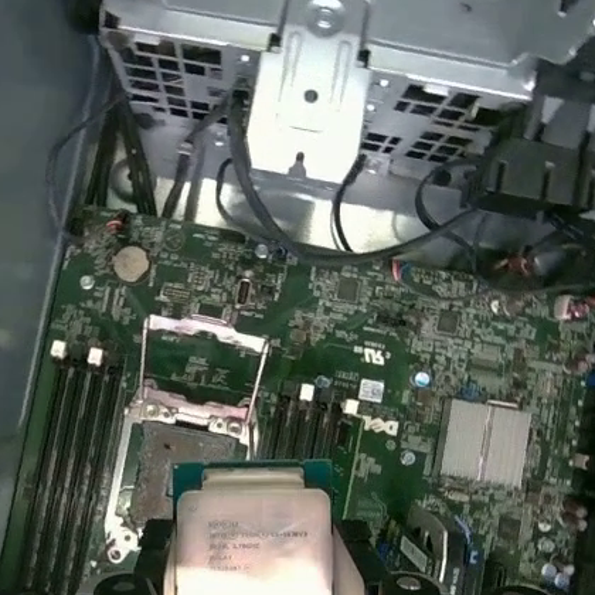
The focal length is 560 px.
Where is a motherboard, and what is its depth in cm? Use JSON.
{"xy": [200, 346], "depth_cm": 31.6}
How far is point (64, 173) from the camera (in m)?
0.303
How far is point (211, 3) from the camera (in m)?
0.246
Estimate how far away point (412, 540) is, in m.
0.268
